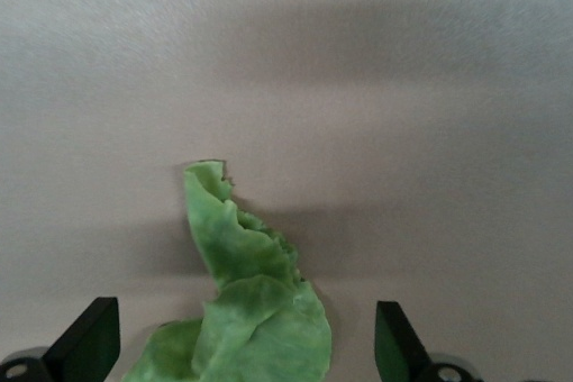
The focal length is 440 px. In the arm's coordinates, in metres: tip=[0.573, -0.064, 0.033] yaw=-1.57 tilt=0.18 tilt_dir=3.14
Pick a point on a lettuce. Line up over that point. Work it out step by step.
Lettuce: at (247, 363)
Going straight down, the gripper lands at: (250, 294)
Gap right in the image: about -0.004 m
Gap up in the image: about -0.047 m
Image right, in the arm's axes = (cos(yaw), sin(yaw)) = (cos(-1.57), sin(-1.57)) = (0.001, -1.000)
Image up, in the arm's axes = (-sin(yaw), cos(yaw)) = (1.000, 0.001)
Move = gap right * image right + gap up * image up = -0.004 * (0.001, -1.000) + (-0.047) * (1.000, 0.001) = (-0.047, 0.004) m
Goal = tip + move = (0.573, -0.064) + (-0.047, 0.004) = (0.526, -0.060) m
Distance to move = sqrt((-0.047)^2 + 0.004^2) = 0.047 m
Lined up before moving (within 0.02 m)? 0.047 >= 0.02, so no
